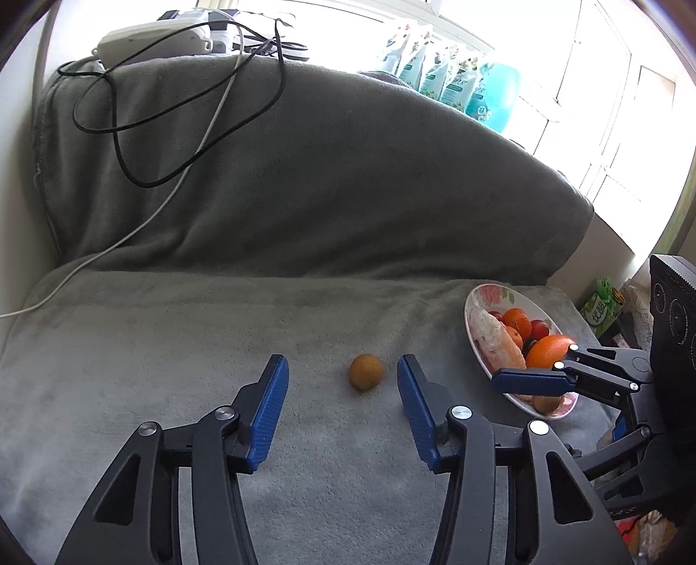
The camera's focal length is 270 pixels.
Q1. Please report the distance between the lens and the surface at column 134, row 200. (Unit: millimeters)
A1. Roughly 190 mm

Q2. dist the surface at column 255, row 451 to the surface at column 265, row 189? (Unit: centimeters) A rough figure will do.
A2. Roughly 22 cm

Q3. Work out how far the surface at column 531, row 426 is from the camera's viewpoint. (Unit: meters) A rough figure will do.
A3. Roughly 0.06 m

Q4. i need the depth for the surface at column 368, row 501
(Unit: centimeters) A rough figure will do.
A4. Roughly 13 cm

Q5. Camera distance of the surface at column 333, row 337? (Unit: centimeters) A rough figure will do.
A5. Roughly 22 cm

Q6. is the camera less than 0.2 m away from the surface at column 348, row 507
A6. Yes

